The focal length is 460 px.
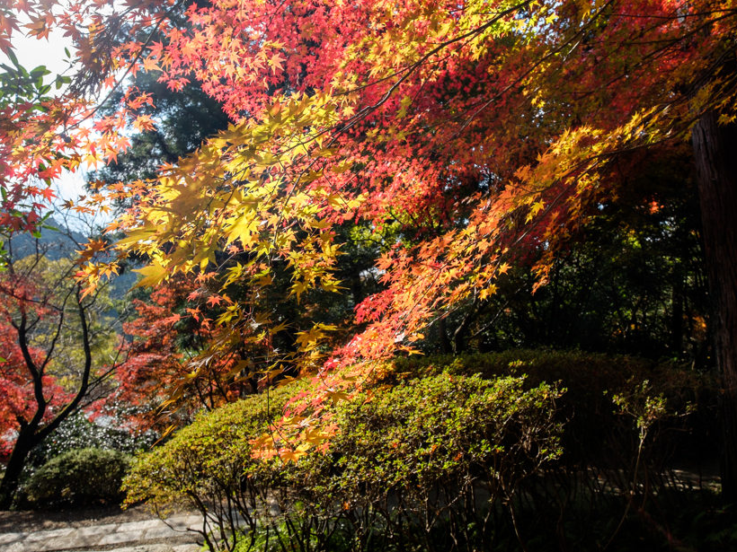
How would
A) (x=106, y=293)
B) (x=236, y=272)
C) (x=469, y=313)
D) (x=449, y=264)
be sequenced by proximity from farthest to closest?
(x=106, y=293) > (x=469, y=313) > (x=449, y=264) > (x=236, y=272)

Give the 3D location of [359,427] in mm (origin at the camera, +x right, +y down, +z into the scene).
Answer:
(-66, 1082, 3270)

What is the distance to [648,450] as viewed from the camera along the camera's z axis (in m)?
3.32

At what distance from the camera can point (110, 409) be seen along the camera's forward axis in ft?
35.1

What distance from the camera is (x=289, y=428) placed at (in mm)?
2678

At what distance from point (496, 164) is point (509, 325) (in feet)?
15.0

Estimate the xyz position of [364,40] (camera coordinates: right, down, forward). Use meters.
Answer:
(-0.03, -2.04, 3.91)

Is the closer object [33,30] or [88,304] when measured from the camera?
[33,30]

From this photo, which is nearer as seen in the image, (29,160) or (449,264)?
(29,160)

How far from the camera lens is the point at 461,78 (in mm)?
7236

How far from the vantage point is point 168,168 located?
1.79 metres

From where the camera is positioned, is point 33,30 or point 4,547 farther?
point 4,547

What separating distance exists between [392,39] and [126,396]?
26.2ft

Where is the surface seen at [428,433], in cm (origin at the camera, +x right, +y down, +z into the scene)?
(41, 107, 311)

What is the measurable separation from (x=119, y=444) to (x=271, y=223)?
9.91 metres

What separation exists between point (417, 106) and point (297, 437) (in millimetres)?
4772

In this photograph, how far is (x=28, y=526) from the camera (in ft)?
22.0

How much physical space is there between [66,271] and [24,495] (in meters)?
4.19

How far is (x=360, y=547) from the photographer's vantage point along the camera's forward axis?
3.21 m

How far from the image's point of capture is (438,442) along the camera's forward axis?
2955 millimetres

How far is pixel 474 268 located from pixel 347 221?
5907mm

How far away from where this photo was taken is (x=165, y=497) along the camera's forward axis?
4685mm

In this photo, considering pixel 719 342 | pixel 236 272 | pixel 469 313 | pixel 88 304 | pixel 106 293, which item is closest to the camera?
pixel 236 272
